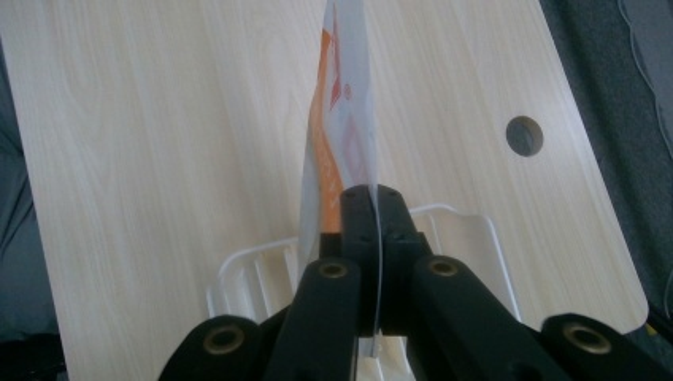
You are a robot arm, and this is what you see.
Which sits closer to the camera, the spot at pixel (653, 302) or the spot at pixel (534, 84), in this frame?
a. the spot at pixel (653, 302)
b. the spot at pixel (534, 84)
b
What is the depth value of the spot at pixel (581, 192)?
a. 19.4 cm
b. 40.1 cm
b
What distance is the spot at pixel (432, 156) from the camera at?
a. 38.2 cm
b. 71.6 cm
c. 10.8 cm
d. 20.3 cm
a
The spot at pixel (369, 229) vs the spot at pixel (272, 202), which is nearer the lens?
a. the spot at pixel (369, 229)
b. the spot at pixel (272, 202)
a
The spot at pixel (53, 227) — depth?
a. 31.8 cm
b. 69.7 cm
a
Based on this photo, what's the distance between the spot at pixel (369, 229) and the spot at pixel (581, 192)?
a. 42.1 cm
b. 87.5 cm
a
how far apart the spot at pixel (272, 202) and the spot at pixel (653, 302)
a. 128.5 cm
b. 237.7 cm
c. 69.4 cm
a
